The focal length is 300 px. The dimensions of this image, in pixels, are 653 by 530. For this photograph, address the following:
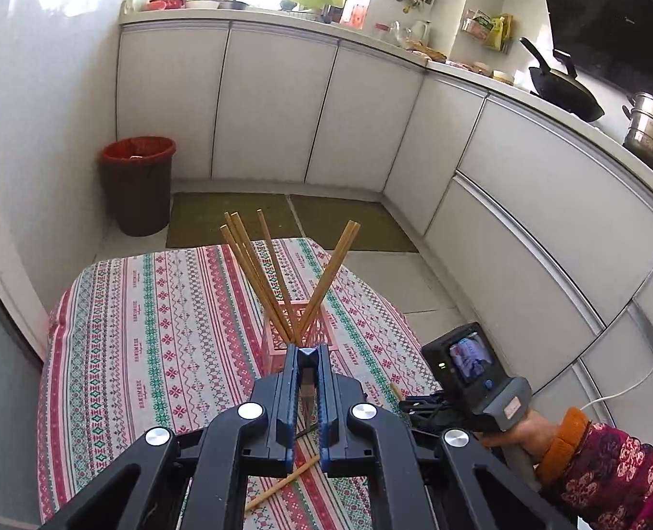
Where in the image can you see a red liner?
(157,148)

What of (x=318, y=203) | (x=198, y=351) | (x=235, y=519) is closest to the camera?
(x=235, y=519)

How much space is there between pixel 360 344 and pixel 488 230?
2.147ft

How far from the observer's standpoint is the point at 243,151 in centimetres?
109.5

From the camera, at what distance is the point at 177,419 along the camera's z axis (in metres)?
0.30

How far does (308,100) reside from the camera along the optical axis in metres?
1.03

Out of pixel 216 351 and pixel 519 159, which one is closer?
pixel 216 351

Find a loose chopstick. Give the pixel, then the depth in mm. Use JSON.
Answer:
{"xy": [280, 484], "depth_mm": 270}

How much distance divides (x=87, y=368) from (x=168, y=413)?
0.472 feet

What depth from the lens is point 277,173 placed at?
121.4cm

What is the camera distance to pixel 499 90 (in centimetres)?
70.7

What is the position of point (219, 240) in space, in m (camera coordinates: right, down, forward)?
(-0.367, -0.087, 0.981)

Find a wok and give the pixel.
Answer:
[564, 89]

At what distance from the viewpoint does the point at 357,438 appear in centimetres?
7.1

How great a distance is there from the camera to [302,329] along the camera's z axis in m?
0.36

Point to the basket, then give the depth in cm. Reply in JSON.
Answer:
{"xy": [275, 342], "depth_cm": 31.9}

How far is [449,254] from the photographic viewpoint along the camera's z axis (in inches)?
40.59

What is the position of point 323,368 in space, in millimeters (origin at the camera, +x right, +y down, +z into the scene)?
(-1, 37, 102)

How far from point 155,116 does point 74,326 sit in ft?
2.87

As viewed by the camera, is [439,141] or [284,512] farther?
[439,141]

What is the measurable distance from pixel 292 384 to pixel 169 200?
104.9 centimetres
